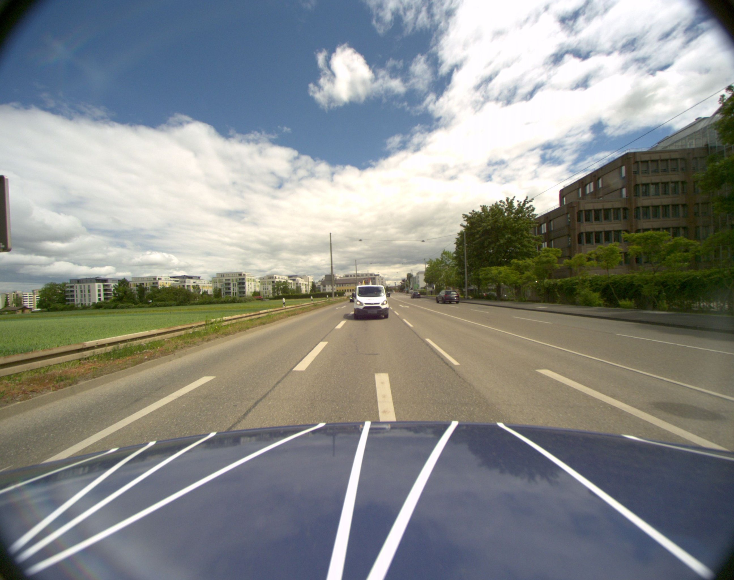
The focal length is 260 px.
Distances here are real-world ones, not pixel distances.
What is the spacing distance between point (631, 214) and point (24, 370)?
52060 mm

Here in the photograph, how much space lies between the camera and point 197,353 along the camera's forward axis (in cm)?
711

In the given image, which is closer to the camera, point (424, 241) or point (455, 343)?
point (455, 343)

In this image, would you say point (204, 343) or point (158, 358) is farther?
point (204, 343)

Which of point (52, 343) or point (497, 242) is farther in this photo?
point (497, 242)

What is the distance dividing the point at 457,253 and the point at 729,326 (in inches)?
1531

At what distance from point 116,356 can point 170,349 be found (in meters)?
1.21

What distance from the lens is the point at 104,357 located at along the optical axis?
540 cm

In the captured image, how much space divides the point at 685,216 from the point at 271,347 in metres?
53.6

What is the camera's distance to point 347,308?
25.2 meters

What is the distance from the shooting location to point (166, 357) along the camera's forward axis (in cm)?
626

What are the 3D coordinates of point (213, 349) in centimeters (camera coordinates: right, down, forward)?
(-469, 171, 782)

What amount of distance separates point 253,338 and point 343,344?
12.5ft

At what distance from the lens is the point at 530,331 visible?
9966mm

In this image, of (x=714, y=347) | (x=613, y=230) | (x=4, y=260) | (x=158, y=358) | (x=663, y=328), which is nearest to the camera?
(x=4, y=260)

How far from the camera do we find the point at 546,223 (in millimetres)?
41127

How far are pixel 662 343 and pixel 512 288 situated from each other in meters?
26.4

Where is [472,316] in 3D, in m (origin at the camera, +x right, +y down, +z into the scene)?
(6.37, 1.46, 15.73)

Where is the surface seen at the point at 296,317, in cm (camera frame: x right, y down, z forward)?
(-453, 158, 1623)

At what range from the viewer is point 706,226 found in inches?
1346

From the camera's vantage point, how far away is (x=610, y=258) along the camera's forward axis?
1652 cm

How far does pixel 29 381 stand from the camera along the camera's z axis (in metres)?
4.29

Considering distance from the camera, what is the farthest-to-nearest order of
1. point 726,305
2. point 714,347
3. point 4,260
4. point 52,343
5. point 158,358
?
point 52,343 → point 726,305 → point 714,347 → point 158,358 → point 4,260
